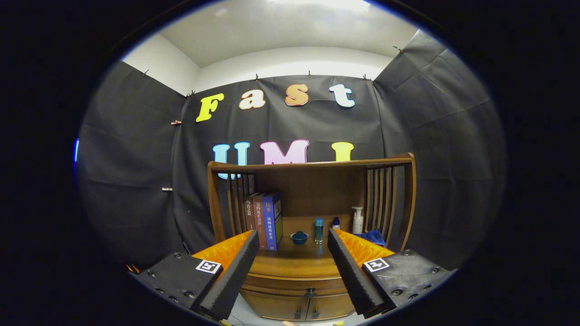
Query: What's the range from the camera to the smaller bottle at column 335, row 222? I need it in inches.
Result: 22.3in
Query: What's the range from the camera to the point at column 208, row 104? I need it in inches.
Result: 45.1in
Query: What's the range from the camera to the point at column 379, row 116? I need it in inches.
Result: 40.6in
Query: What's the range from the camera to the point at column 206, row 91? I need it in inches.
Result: 46.7in
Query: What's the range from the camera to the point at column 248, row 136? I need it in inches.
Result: 42.3in
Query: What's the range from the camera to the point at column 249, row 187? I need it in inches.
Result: 25.4in
